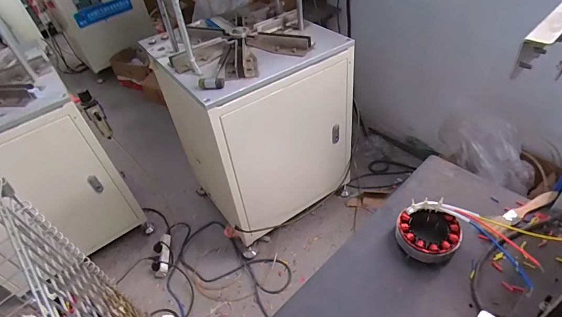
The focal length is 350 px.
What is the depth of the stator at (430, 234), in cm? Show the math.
Endpoints: (396, 219), (467, 219)
True size ≈ 10.6 cm
Size in pixels = 467 − 396 = 71 px
Depth = focal length × true size / size in pixels = 350 × 10.6 / 71 = 52.3 cm
